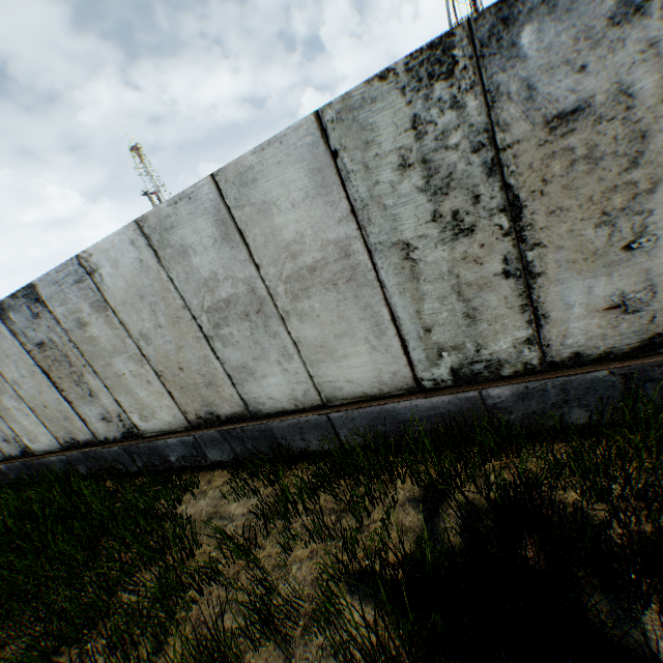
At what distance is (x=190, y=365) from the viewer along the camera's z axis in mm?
4625

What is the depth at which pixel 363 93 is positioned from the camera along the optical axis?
267 cm

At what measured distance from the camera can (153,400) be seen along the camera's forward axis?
17.1 ft

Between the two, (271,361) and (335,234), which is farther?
(271,361)

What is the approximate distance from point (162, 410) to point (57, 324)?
2.04 metres

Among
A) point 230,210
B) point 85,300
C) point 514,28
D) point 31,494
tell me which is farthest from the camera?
point 31,494

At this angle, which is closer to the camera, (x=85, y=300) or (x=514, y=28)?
(x=514, y=28)

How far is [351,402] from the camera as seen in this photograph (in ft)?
13.4

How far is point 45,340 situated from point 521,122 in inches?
271

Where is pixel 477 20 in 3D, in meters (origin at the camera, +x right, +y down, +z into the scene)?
(1.01, -2.15, 2.29)

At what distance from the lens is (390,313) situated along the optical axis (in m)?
3.43

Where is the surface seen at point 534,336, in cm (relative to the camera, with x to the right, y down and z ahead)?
(190, 4, 311)

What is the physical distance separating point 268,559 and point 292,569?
0.35 m

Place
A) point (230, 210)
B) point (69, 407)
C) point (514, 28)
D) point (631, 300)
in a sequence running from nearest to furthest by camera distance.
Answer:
point (514, 28) < point (631, 300) < point (230, 210) < point (69, 407)

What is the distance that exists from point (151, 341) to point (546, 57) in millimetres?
5056

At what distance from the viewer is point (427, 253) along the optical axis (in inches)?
121

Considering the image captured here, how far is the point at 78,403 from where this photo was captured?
19.3 ft

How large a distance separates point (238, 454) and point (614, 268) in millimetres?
5069

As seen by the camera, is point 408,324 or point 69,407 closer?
point 408,324

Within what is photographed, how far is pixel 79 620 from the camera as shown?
388 cm

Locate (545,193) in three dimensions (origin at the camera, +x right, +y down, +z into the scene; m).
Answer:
(1.68, -1.09, 2.61)

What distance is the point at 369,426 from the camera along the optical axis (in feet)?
13.5

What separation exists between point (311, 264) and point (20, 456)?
8.75m
